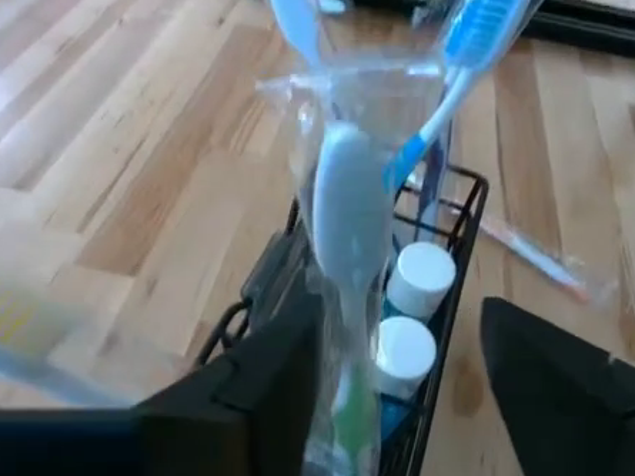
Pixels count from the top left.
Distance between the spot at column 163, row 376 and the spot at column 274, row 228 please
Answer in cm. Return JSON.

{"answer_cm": 11}

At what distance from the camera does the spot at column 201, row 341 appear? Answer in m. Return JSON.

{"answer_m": 0.26}

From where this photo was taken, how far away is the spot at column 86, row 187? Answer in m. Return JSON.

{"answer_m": 0.32}

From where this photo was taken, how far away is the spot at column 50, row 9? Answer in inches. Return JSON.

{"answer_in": 18}

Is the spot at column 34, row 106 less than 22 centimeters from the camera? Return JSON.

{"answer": false}

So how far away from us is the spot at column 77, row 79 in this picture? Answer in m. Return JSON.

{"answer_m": 0.39}

